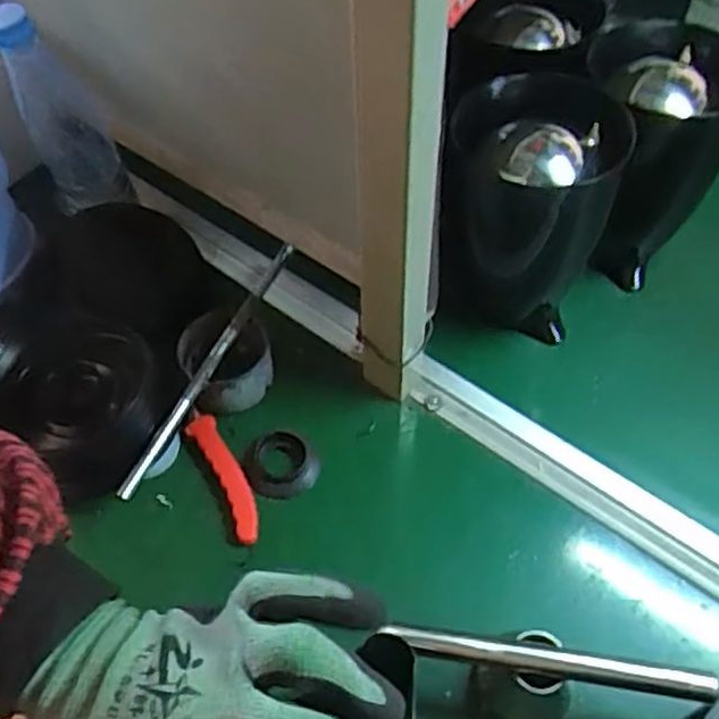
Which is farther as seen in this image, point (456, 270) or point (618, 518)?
point (456, 270)

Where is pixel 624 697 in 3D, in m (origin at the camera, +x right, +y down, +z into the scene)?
(0.172, 0.220, 0.488)

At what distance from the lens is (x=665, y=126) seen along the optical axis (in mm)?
582

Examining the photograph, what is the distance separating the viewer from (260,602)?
1.029ft

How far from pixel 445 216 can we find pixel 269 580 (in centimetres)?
38.3

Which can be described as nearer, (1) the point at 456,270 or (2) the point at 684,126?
(2) the point at 684,126

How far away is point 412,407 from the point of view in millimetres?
628

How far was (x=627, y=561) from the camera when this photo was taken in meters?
0.568

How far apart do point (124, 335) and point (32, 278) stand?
0.106 metres

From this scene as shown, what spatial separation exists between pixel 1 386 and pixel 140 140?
271 millimetres

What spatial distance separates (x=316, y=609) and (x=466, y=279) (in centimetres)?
39.7

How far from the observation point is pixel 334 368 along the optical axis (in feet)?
2.183

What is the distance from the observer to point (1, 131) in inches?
27.62

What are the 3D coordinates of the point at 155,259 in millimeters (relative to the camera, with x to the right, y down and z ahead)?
(-182, -89, 673)

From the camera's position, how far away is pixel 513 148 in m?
0.552

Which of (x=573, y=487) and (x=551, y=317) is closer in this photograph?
(x=573, y=487)

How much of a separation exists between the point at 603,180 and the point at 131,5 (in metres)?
0.371

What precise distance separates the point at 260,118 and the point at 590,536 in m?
0.415

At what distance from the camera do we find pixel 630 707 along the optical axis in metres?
0.485

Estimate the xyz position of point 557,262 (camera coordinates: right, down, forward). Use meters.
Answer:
(0.159, -0.078, 0.612)

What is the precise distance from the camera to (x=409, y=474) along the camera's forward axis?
0.610 m
